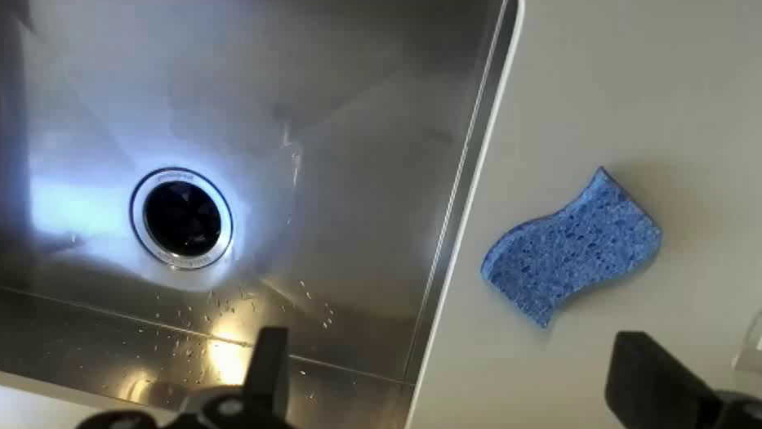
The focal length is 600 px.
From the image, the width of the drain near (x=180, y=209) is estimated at 4.6 inches.
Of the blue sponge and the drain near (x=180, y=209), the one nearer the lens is the blue sponge.
